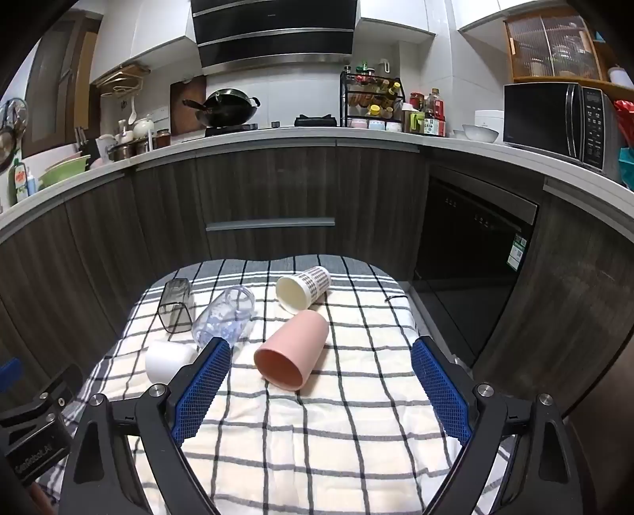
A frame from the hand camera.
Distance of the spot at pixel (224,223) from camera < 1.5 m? Yes.
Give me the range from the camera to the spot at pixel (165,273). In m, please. 1.142 m.
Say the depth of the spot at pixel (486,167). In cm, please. 54.5 cm.
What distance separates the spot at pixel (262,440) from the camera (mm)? 232 mm.
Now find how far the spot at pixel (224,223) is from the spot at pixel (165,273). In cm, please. 48.5 cm.
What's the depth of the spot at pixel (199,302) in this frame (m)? 0.466 m.
